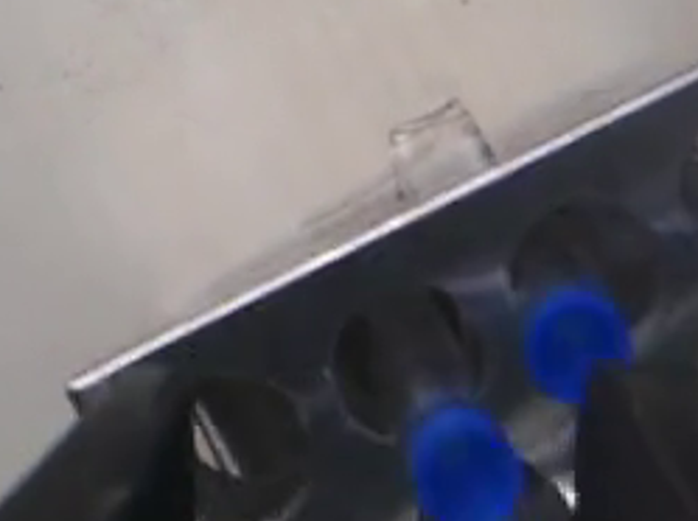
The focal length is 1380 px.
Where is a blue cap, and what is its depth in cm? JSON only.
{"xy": [578, 331], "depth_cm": 15.3}
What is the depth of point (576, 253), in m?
0.184
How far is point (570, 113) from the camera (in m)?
0.268
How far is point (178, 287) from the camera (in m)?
0.263
